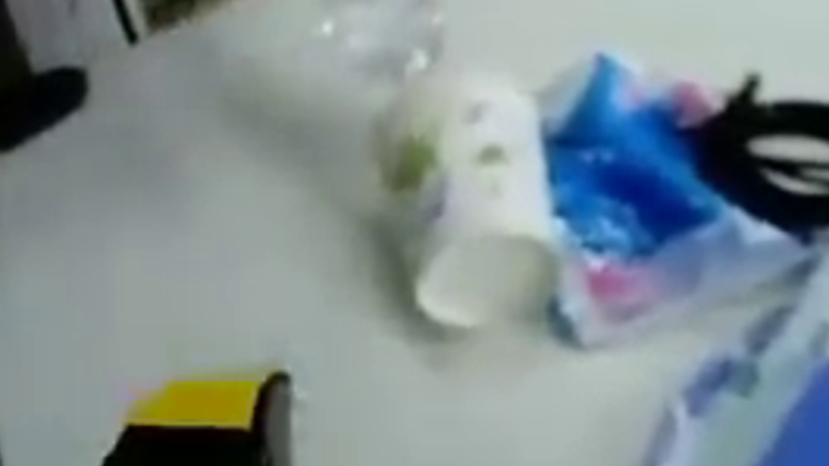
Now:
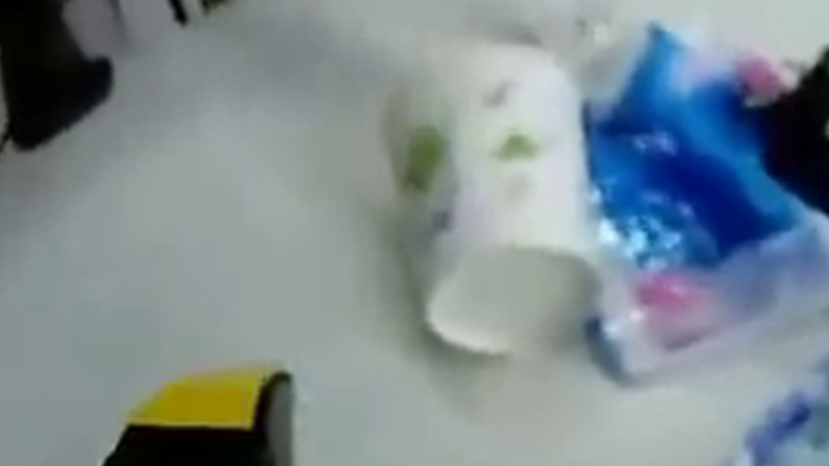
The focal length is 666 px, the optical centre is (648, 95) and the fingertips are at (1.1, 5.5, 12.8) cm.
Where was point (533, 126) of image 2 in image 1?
[504, 138]
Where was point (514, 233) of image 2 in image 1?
[493, 224]
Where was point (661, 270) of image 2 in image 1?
[610, 259]
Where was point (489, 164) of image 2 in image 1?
[470, 168]
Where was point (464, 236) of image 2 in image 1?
[452, 226]
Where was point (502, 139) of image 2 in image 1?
[479, 148]
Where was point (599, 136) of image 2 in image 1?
[554, 148]
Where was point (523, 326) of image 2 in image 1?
[498, 304]
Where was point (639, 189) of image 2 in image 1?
[589, 192]
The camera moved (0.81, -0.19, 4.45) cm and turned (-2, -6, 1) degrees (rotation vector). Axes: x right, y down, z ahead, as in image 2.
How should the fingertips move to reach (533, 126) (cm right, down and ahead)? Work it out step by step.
Match in image 1: (504, 138)
Lens distortion: small
Corrected for the turn = (504, 138) rotated by (2, 6, -1) degrees = (576, 116)
Disparity in x = 576 - 533 = 43 px
Pixels from centre = 576 - 648 = -72 px
Depth = (focal length * move right - pixels from centre * move ahead) / disparity = (666 * 0.81 - (-72) * 4.45) / 43 = (539.46 - (-320.4)) / 43 = 859.86 / 43 = 20.0 cm
Right of the camera = (x - centre x) * depth / focal length = (533 - 648) * 20.0 / 666 = -3.5 cm
Down from the camera = (y - centre y) * depth / focal length = (126 - 95) * 20.0 / 666 = 0.9 cm
From the fingertips = (right, down, depth) - fingertips = (-3.5, 0.9, 20.0) - (1.1, 5.5, 12.8) = (-4.6, -4.6, 7.2) cm
Between the fingers? no
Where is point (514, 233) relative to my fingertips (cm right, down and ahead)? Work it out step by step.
Match in image 1: (493, 224)
Lens distortion: small
Corrected for the turn = (493, 224) rotated by (2, 6, -1) degrees = (568, 200)
Disparity in x = 568 - 514 = 54 px
Pixels from centre = 568 - 648 = -80 px
Depth = (focal length * move right - pixels from centre * move ahead) / disparity = (666 * 0.81 - (-80) * 4.45) / 54 = (539.46 - (-356)) / 54 = 895.46 / 54 = 16.6 cm
Right of the camera ≈ -3.5 cm
Down from the camera ≈ 3.6 cm
From the fingertips = (right, down, depth) - fingertips = (-3.5, 3.6, 16.6) - (1.1, 5.5, 12.8) = (-4.6, -1.9, 3.8) cm
Between the fingers? no
